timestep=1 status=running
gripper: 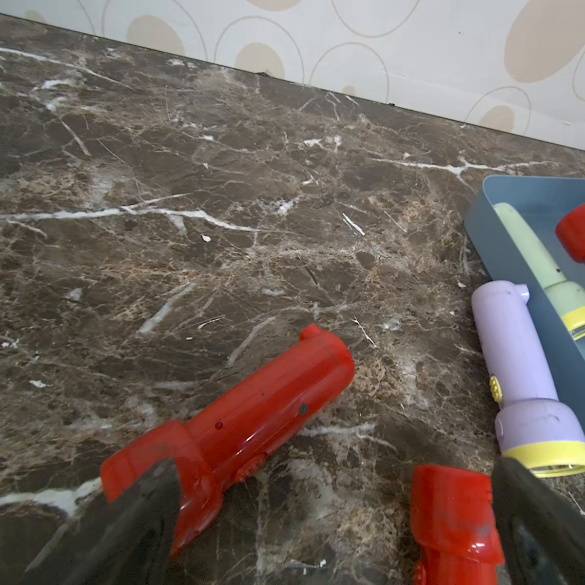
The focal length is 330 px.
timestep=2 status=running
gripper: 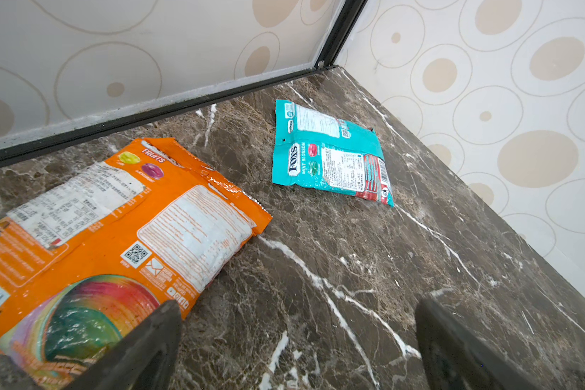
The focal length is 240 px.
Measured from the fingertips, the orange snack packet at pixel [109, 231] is 12.8 cm away.
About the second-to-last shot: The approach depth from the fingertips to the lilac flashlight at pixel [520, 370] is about 10.2 cm.
